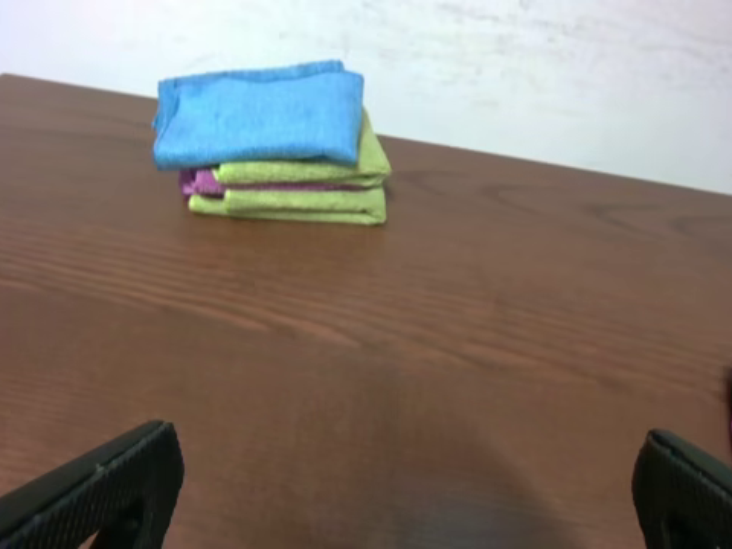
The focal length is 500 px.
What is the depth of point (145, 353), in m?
0.30
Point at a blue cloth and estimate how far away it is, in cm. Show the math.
Position in the image: (270, 113)
Edge pixels: (156, 117), (360, 112)
Apparent span = √((360 - 156)² + (117 - 112)²) = 204 px
Physical span ≈ 17.1 cm
Distance from the camera = focal length · physical span / apparent span = 500 · 17.1 / 204 = 41.9 cm
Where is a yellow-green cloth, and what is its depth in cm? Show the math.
Position in the image: (331, 206)
Edge pixels: (189, 205), (385, 205)
Apparent span = 385 - 189 = 196 px
Physical span ≈ 16.3 cm
Distance from the camera = focal length · physical span / apparent span = 500 · 16.3 / 196 = 41.6 cm
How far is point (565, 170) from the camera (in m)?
0.60
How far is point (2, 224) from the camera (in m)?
0.38
